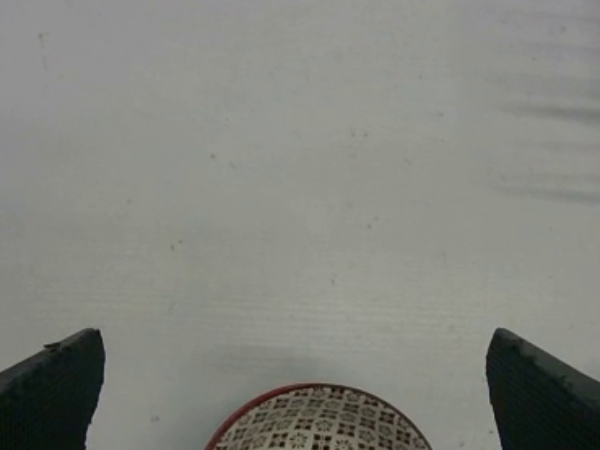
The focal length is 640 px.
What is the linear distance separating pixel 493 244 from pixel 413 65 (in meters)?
0.126

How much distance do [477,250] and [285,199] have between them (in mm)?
123

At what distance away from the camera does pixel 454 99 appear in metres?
0.412

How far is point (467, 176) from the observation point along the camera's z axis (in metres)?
0.400

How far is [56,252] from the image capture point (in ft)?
1.170

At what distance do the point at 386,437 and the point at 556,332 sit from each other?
0.516ft

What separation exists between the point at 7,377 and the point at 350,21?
352 millimetres

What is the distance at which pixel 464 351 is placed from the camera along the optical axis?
372 millimetres

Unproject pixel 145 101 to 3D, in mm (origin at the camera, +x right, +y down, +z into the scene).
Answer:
(-91, -73, 385)

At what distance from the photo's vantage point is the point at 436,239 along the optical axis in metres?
0.387

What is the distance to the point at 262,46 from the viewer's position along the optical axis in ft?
1.326

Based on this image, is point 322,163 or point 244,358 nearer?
point 244,358

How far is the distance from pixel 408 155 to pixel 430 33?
0.087 metres

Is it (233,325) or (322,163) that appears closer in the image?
(233,325)

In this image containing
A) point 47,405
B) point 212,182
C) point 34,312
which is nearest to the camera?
point 47,405

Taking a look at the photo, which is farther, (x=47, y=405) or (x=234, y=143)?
(x=234, y=143)

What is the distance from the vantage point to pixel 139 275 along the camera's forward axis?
14.14 inches

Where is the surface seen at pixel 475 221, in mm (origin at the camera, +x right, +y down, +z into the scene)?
(110, -2, 393)

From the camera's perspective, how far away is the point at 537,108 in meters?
0.419

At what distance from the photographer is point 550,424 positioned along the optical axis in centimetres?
10.4

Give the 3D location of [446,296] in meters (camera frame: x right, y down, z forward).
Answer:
(0.089, 0.043, 0.379)

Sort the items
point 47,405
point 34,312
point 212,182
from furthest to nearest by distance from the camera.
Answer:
point 212,182 → point 34,312 → point 47,405

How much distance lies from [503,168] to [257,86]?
0.163m
